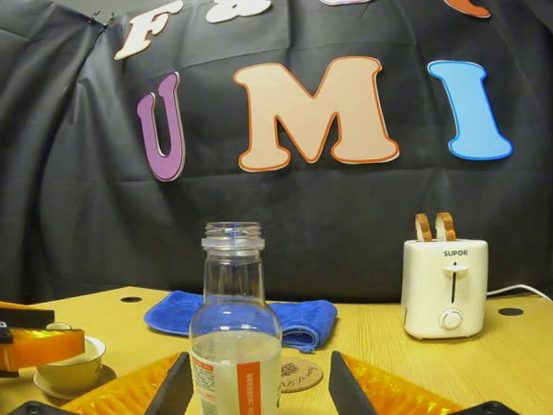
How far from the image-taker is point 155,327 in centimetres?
41.7

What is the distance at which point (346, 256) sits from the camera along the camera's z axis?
62.5 centimetres

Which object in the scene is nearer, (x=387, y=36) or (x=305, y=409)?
(x=305, y=409)

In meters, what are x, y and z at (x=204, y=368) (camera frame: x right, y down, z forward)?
(-0.043, 0.110, 0.149)

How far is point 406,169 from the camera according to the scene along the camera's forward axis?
1.949ft

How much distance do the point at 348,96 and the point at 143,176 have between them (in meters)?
0.605

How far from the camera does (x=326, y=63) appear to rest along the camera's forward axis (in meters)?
0.654

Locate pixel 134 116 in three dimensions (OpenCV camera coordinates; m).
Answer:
(-0.445, -0.338, 0.820)

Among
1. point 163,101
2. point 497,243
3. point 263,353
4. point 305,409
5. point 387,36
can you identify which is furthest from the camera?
point 163,101

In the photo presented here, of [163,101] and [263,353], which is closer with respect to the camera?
[263,353]

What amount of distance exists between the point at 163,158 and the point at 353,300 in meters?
0.649

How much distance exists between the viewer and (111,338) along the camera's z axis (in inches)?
14.78

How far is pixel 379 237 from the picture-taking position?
0.606 metres

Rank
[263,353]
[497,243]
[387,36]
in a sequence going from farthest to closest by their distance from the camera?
[387,36] > [497,243] > [263,353]

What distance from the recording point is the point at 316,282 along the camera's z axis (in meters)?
0.642

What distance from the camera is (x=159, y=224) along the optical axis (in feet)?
2.521

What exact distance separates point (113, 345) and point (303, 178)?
53.4 centimetres

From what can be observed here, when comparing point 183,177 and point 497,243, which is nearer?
point 497,243

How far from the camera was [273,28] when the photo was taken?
710 millimetres

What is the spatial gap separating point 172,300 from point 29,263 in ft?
1.860

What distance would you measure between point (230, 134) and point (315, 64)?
299 mm

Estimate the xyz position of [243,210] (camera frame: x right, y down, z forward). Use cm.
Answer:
(-7.9, 0.7, 69.8)

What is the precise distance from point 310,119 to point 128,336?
627 mm
